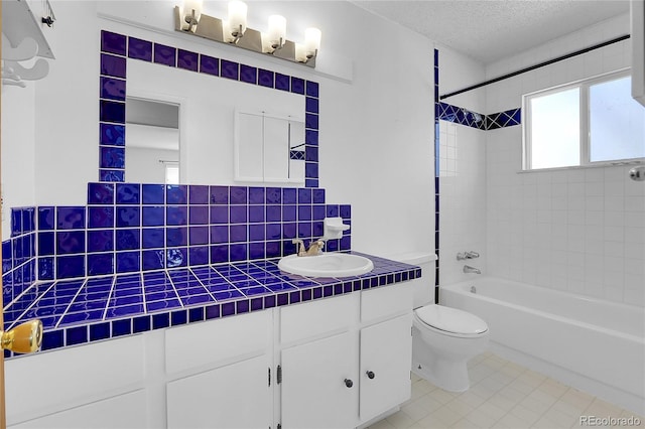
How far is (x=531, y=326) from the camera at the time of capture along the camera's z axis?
2197 millimetres

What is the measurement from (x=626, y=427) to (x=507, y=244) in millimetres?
1535

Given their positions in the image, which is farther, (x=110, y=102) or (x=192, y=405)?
(x=110, y=102)

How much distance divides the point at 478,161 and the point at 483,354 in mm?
1675

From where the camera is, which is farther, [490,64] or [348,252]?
[490,64]

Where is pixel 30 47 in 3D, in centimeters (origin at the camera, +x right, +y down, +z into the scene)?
(-76, -44, 84)

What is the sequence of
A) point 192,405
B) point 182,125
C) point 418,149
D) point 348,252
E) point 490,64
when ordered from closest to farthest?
point 192,405 → point 182,125 → point 348,252 → point 418,149 → point 490,64

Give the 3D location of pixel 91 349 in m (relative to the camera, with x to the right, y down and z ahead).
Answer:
(-0.67, 0.39, 0.93)

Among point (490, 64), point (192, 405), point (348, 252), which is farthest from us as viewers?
point (490, 64)

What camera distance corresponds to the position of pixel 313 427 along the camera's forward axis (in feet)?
4.44

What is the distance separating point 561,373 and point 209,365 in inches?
87.3

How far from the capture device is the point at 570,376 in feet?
6.63

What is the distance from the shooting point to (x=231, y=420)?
114 cm

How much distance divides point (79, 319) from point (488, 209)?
10.4ft

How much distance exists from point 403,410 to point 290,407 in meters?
0.84

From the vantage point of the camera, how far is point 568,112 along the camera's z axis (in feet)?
8.68

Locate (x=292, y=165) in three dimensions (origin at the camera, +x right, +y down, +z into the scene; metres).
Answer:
(-0.18, -0.29, 1.88)

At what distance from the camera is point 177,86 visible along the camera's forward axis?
60.6 inches

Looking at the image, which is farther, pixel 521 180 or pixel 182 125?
pixel 521 180

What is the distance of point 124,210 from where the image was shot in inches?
56.4

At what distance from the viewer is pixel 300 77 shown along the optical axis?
1.91 m

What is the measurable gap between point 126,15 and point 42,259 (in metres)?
1.09

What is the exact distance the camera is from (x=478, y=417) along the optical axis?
1.73 meters
